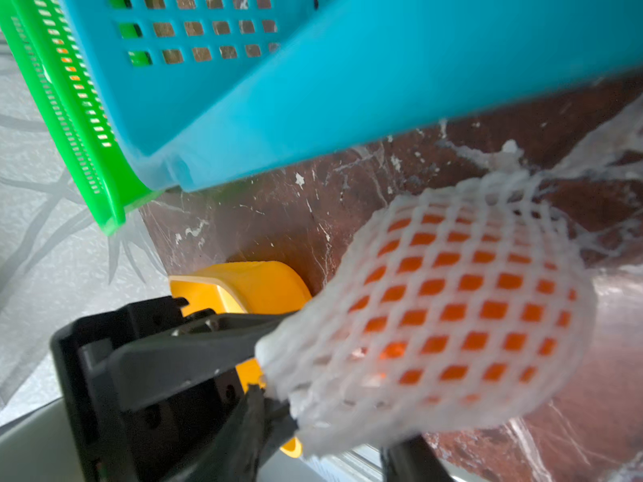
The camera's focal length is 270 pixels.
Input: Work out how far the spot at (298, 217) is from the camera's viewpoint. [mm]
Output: Close to 223 millimetres.
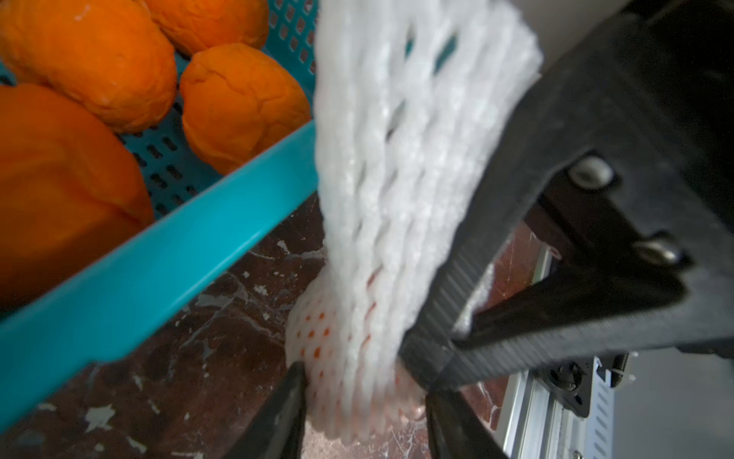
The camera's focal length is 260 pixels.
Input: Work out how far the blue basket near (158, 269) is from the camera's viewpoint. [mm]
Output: Close to 53 millimetres.
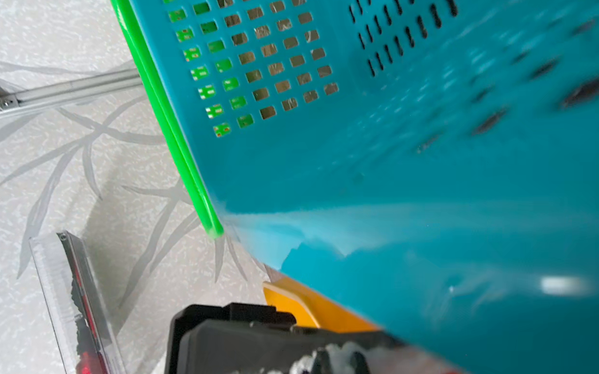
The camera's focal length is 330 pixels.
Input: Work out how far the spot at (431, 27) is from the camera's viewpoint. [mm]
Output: Close to 136 millimetres.
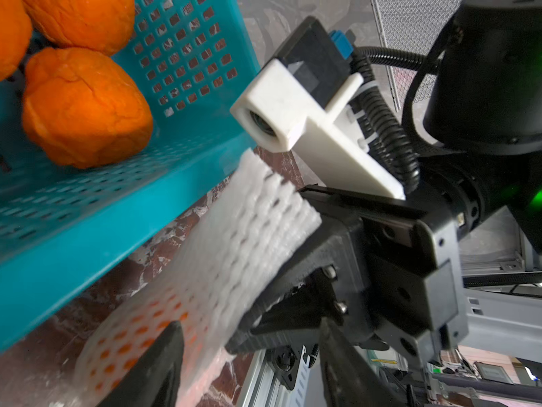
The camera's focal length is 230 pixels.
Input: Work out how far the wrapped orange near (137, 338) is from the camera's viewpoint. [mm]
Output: Close to 101 millimetres.
